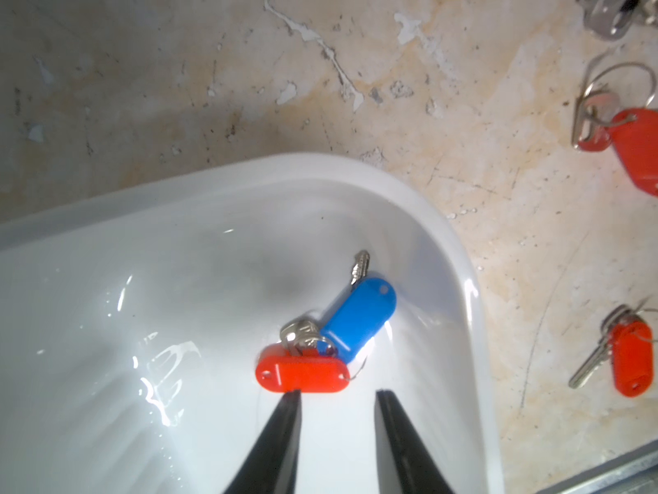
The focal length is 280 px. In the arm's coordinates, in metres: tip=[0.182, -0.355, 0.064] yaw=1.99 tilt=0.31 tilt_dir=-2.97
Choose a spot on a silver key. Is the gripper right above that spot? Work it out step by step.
Silver key: pixel (362, 258)
Spot straight below the gripper: (340, 344)
Error right in the picture ~ 0.011 m
Error up in the picture ~ 0.038 m
Picture right, in the arm's axes = (cos(yaw), sin(yaw)) = (cos(1.99), sin(1.99)) = (-0.407, 0.913)
Picture up, in the arm's axes = (-sin(yaw), cos(yaw)) = (-0.913, -0.407)
Move = error right * picture right + error up * picture up = 0.011 * (-0.407, 0.913) + 0.038 * (-0.913, -0.407) = (-0.039, -0.005) m
New position = tip + move = (0.182, -0.355) + (-0.039, -0.005) = (0.143, -0.360) m
Distance to move = sqrt((-0.039)**2 + (-0.005)**2) = 0.039 m
Lined up (within 0.02 m)? 0.039 >= 0.02, so no
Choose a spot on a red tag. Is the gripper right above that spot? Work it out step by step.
Red tag: pixel (644, 139)
Spot straight below the gripper: (340, 344)
Error right in the picture ~ 0.138 m
Error up in the picture ~ 0.089 m
Picture right, in the arm's axes = (cos(yaw), sin(yaw)) = (cos(1.99), sin(1.99)) = (-0.407, 0.913)
Picture up, in the arm's axes = (-sin(yaw), cos(yaw)) = (-0.913, -0.407)
Move = error right * picture right + error up * picture up = 0.138 * (-0.407, 0.913) + 0.089 * (-0.913, -0.407) = (-0.137, 0.090) m
New position = tip + move = (0.182, -0.355) + (-0.137, 0.090) = (0.045, -0.265) m
Distance to move = sqrt((-0.137)**2 + 0.090**2) = 0.164 m
Lined up (within 0.02 m)? 0.164 >= 0.02, so no
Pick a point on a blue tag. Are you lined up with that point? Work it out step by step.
Blue tag: pixel (367, 307)
Spot straight below the gripper: (340, 344)
Error right in the picture ~ 0.013 m
Error up in the picture ~ 0.016 m
Picture right, in the arm's axes = (cos(yaw), sin(yaw)) = (cos(1.99), sin(1.99)) = (-0.407, 0.913)
Picture up, in the arm's axes = (-sin(yaw), cos(yaw)) = (-0.913, -0.407)
Move = error right * picture right + error up * picture up = 0.013 * (-0.407, 0.913) + 0.016 * (-0.913, -0.407) = (-0.020, 0.005) m
New position = tip + move = (0.182, -0.355) + (-0.020, 0.005) = (0.162, -0.350) m
Distance to move = sqrt((-0.020)**2 + 0.005**2) = 0.021 m
Lined up (within 0.02 m)? 0.021 >= 0.02, so no
